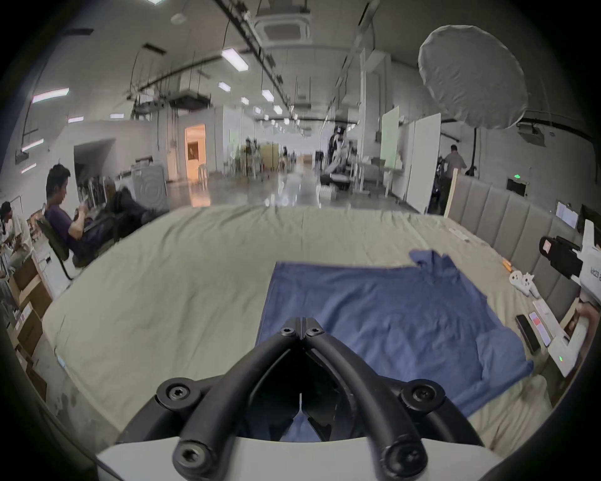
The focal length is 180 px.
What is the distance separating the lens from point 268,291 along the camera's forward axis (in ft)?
1.34

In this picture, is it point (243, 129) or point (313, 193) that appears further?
point (243, 129)

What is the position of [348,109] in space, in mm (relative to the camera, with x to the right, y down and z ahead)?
(1924, -5301, 5760)

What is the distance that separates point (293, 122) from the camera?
20.315ft

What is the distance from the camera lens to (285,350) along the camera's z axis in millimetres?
78

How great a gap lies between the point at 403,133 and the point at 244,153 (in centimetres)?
500.5

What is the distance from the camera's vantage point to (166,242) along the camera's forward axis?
597 millimetres

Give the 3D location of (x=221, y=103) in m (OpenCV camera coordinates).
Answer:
(-3.231, -5.643, 5.402)

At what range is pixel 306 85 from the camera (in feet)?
18.05

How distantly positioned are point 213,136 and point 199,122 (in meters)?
0.93

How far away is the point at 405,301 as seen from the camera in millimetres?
381

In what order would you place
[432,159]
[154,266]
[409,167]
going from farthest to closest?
[409,167] > [432,159] > [154,266]

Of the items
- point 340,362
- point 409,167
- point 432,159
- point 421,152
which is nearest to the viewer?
point 340,362

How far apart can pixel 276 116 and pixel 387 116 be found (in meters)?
4.71

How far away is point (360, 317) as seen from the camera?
13.57 inches

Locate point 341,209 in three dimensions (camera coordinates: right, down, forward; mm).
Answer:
(243, -187, 1025)

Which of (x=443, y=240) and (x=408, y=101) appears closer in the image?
(x=443, y=240)

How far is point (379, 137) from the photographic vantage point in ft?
15.86

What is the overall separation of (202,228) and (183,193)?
173.60 inches

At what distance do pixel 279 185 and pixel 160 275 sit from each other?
440.3cm

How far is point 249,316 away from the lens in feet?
1.12

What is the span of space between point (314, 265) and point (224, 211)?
0.68m
